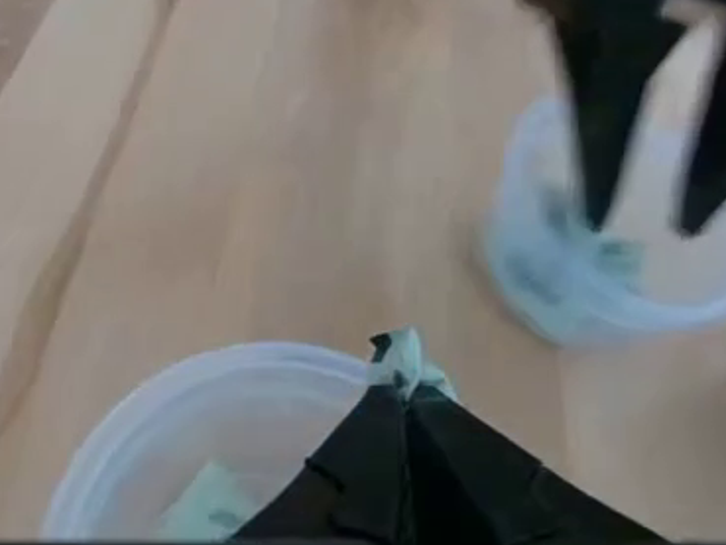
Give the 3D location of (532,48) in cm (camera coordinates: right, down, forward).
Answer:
(9.8, -13.1, 38.1)

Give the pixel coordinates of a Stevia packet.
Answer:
(402, 361)

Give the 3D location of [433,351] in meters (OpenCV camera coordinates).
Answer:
(0.026, 0.030, 0.241)

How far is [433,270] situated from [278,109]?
9.8 centimetres

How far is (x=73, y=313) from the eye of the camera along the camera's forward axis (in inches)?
7.77

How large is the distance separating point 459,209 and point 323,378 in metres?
0.14

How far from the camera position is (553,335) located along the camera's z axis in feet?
0.83

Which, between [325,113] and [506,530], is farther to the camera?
[325,113]

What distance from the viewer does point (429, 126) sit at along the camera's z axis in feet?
1.02

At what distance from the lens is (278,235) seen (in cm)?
24.3

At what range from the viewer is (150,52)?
0.27 metres

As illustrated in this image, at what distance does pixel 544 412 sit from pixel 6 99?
233 millimetres

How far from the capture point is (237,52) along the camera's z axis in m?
0.29

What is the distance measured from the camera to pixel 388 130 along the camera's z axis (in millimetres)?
297

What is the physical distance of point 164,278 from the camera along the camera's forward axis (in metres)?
0.22

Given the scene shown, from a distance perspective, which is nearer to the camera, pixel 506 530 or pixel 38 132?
pixel 506 530

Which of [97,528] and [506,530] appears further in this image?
[97,528]

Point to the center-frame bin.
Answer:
(197, 459)

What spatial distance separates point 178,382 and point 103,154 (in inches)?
4.76
